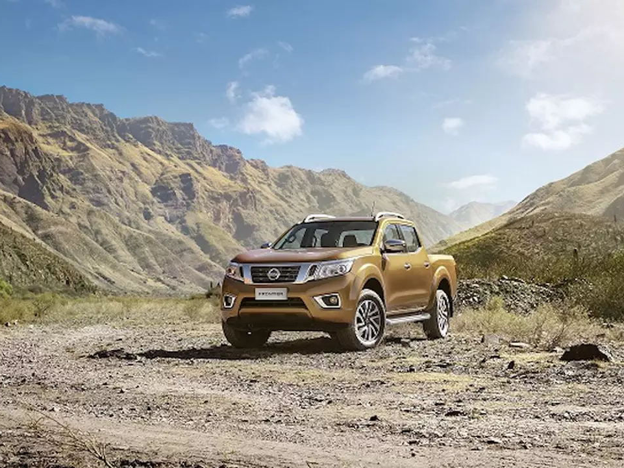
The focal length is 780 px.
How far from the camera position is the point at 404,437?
211 inches

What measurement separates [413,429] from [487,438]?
0.59 meters

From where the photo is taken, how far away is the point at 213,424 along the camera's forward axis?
5994 millimetres

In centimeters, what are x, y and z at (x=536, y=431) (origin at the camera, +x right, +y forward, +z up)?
(161, 553, -142)

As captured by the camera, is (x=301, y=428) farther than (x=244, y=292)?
No

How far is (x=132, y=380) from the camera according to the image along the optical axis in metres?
8.80

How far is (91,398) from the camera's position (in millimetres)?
7382

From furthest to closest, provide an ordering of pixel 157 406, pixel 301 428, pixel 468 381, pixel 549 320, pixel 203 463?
pixel 549 320, pixel 468 381, pixel 157 406, pixel 301 428, pixel 203 463

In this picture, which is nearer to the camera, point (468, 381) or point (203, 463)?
point (203, 463)

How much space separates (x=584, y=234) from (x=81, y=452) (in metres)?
61.4

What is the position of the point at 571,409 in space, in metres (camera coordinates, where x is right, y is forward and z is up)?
(2.21, 6.56, -1.49)

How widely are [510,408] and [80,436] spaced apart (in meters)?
3.53

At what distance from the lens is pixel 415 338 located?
14556 mm

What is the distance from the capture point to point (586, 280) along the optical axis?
24.7m

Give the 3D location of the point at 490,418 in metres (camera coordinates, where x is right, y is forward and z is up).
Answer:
(1.41, 6.13, -1.47)

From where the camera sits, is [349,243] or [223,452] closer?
[223,452]

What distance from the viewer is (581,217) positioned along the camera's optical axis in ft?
221

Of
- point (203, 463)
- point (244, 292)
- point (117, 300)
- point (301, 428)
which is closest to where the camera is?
point (203, 463)

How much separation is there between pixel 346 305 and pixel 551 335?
5106 millimetres

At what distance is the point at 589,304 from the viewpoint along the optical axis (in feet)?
69.2

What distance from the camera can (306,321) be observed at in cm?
1113

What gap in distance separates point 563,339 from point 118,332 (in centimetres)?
1024

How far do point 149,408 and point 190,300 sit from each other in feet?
97.9
